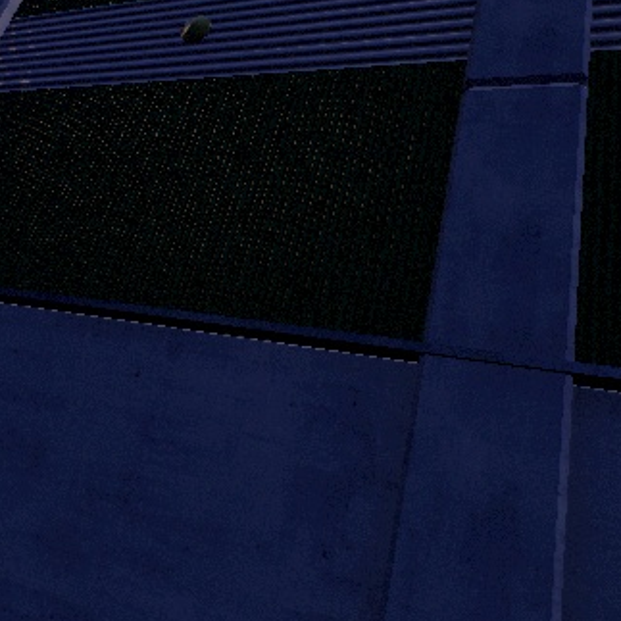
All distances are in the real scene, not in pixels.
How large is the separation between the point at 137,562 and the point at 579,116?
4.89 metres

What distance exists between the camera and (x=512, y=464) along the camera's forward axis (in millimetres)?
4143

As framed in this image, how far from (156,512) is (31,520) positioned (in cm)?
120

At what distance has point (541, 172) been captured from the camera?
4.83 metres

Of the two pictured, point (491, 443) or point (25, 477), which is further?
point (25, 477)

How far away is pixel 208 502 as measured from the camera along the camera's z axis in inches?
192

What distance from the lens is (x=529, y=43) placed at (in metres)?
5.33

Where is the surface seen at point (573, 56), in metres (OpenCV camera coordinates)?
(2.21, -2.16, 5.14)

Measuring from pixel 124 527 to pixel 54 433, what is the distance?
1.15 meters

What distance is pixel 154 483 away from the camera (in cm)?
507

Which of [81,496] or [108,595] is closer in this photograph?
[108,595]

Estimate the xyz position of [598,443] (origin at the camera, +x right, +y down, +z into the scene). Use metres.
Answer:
(1.83, 0.81, 4.24)

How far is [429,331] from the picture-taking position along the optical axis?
462cm

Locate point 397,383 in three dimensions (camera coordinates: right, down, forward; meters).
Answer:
(0.63, 0.51, 4.78)

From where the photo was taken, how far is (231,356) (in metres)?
5.29

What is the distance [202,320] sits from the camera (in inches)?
205

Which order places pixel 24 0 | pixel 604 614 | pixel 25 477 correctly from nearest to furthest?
pixel 604 614, pixel 25 477, pixel 24 0

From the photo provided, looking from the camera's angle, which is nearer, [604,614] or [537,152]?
[604,614]

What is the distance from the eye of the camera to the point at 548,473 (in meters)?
4.06

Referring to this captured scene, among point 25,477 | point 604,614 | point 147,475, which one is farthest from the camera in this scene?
point 25,477

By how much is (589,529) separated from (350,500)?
1491 millimetres

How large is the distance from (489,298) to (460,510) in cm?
145

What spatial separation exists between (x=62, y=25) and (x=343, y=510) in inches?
299
